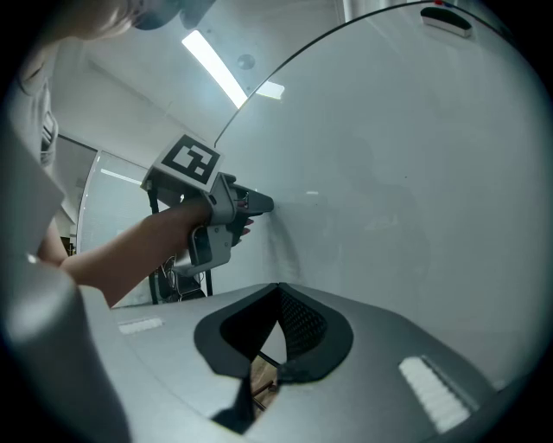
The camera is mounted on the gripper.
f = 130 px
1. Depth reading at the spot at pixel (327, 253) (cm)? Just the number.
18.1
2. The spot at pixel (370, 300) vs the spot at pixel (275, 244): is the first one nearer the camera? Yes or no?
yes
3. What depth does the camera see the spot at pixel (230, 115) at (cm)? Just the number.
189.2
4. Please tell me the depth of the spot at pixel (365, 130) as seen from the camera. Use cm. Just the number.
14.5
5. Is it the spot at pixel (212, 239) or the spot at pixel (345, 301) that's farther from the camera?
spot at pixel (212, 239)
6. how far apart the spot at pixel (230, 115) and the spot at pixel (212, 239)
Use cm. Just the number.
268.5
